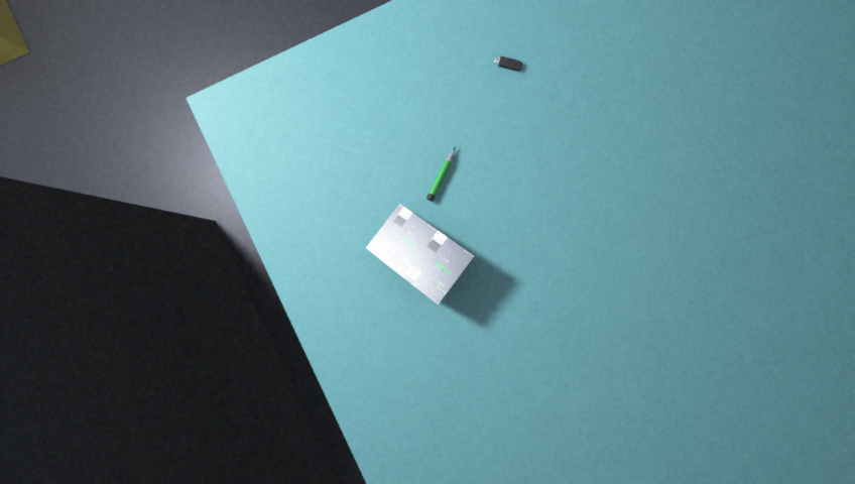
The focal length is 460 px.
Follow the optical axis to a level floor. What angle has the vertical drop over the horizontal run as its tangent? about 87 deg
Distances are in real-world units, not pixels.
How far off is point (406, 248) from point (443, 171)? about 4.9 inches
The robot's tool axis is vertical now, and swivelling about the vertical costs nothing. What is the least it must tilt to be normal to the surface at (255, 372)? about 90 deg
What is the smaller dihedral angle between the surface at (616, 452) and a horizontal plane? about 0 deg
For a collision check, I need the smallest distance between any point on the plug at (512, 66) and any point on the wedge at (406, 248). about 10.0 inches
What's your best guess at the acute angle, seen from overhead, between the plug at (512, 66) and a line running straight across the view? about 15 deg
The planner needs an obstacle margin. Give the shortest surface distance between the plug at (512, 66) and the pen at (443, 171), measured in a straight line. about 5.5 inches
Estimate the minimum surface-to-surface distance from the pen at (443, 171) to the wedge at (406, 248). about 1.2 inches
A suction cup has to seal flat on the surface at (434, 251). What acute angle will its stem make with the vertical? about 23 deg
